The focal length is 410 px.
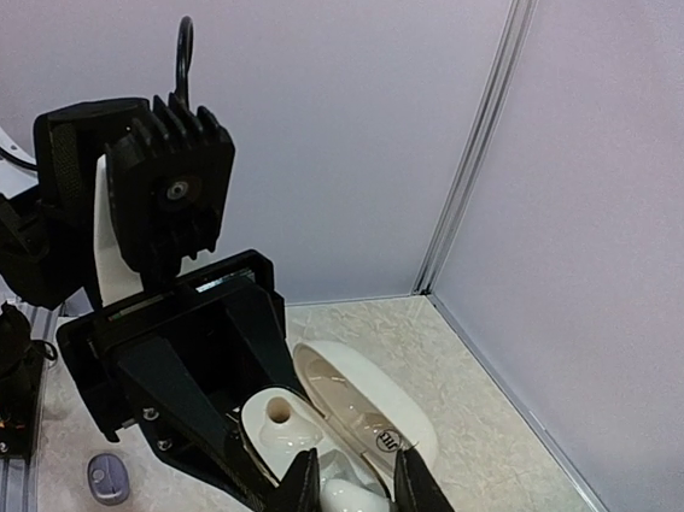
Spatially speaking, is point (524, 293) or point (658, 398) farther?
point (524, 293)

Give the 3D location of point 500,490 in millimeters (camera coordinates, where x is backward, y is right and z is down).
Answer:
(-476, 216, 325)

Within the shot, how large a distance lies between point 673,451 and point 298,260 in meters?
0.685

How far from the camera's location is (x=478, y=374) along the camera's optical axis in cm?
67.7

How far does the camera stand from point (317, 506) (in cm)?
8.9

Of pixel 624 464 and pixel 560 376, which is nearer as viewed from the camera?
pixel 624 464

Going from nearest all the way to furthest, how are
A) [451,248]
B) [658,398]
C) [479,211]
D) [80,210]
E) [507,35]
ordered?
[80,210], [658,398], [507,35], [479,211], [451,248]

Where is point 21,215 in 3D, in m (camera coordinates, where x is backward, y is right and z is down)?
(-0.212, -0.210, -0.027)

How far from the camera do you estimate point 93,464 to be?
0.364 metres

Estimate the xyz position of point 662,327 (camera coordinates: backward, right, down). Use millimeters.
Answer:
(-424, 424, 95)

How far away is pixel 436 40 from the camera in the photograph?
0.597 meters

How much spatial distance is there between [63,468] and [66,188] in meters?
0.386

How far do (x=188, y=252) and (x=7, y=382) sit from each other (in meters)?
0.450

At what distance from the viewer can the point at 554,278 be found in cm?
60.0

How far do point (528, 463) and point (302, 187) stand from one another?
0.565m

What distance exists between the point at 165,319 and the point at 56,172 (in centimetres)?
11.3

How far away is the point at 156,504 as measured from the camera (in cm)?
37.0

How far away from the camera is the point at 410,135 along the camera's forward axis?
2.250ft

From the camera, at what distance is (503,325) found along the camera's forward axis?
0.701 metres

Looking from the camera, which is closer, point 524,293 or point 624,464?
point 624,464

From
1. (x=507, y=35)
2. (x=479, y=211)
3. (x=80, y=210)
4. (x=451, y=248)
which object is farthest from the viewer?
(x=451, y=248)

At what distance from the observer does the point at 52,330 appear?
0.528 metres

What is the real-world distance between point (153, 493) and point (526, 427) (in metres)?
0.554
